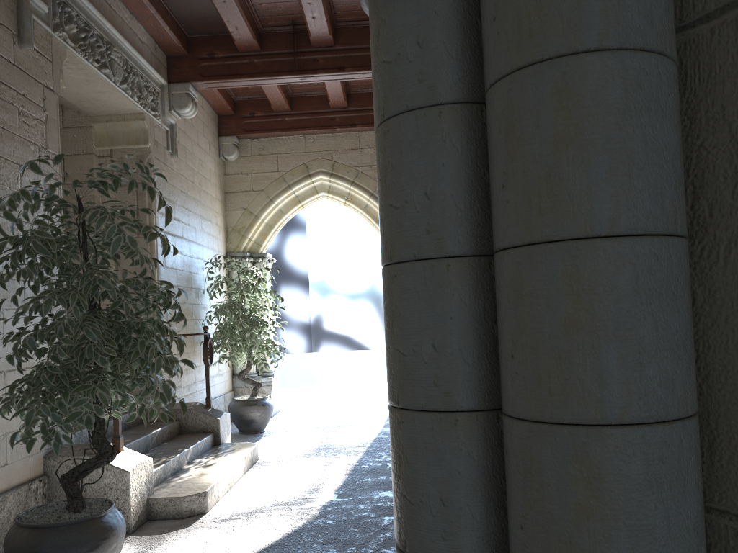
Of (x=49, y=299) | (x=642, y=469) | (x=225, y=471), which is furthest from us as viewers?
(x=225, y=471)

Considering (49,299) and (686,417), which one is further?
(49,299)

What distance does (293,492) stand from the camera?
3647mm

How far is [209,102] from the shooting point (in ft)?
20.4

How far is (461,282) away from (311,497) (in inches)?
111

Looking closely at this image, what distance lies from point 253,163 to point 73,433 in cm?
492

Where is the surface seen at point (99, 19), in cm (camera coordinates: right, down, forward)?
(-163, -174, 386)

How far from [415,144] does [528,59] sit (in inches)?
8.5

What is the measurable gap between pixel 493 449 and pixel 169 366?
1638 millimetres

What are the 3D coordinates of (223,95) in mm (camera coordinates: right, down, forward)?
(-1403, -2028, 6136)

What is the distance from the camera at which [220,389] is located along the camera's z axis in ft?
20.4

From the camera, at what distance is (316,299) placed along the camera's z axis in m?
8.54

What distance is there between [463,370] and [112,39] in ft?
13.2

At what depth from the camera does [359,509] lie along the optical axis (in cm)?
326

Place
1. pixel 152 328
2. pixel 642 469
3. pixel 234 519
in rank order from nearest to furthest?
pixel 642 469 < pixel 152 328 < pixel 234 519

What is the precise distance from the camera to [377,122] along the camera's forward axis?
1.06 meters

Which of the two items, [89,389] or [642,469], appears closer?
[642,469]

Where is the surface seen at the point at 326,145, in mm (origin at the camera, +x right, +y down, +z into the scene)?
(-442, -1682, 6688)

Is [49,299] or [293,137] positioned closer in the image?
[49,299]

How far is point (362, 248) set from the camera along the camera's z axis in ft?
28.0

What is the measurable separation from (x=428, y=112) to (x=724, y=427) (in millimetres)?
615

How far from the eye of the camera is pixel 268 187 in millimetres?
6706

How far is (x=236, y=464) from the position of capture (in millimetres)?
3946
